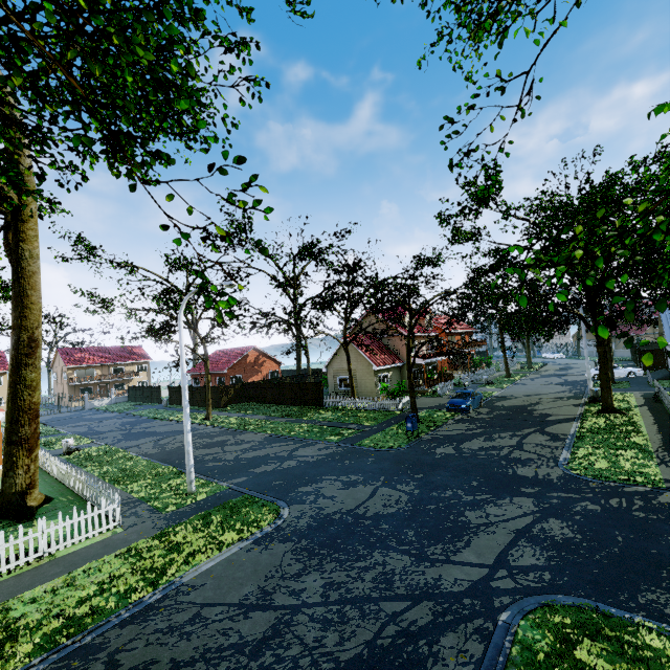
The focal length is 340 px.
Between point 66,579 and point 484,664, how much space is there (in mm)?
10063

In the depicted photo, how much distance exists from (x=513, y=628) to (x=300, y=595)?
4314 millimetres

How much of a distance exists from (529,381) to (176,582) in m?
39.6

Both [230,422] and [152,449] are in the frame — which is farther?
[230,422]

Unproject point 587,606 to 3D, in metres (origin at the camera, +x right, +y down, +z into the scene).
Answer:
(4.94, 5.31, 6.55)

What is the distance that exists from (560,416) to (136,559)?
2344cm

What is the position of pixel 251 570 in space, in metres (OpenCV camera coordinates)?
(-2.14, 6.03, 8.60)

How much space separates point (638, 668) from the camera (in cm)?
514

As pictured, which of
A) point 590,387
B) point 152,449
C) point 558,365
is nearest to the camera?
point 152,449

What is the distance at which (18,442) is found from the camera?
1277 cm

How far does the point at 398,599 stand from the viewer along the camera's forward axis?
7.18 meters

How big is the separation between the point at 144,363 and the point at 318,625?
68896 mm

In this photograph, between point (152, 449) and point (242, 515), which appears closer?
point (242, 515)

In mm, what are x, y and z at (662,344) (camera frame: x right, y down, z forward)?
(3414, 104, 3496)

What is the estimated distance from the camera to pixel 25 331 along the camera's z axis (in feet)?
42.7

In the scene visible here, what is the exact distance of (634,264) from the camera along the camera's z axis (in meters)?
13.4

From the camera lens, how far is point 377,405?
27406 mm

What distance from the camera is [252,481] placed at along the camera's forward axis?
48.6ft

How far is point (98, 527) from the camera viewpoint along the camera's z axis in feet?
37.8

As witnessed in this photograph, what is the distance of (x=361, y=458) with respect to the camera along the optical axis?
655 inches

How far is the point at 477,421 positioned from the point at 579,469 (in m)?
9.03

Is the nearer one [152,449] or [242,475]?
[242,475]

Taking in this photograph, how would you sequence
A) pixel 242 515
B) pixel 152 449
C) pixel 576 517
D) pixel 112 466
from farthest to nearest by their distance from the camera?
pixel 152 449 → pixel 112 466 → pixel 242 515 → pixel 576 517
